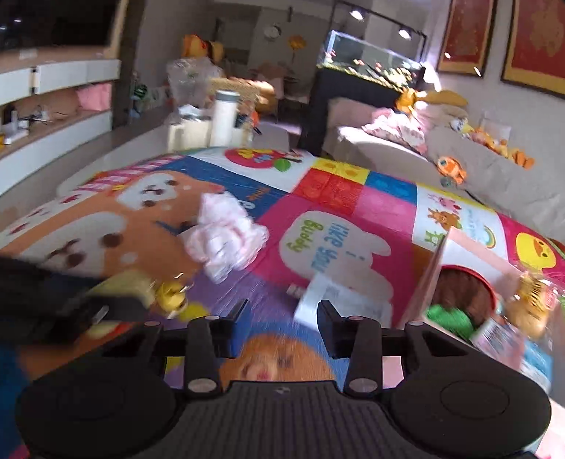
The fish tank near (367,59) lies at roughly 81.9 inches from the camera.
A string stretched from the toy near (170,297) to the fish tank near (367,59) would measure 103.9 inches.
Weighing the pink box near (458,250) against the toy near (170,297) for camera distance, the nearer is the toy.
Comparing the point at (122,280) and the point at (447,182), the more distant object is the point at (447,182).
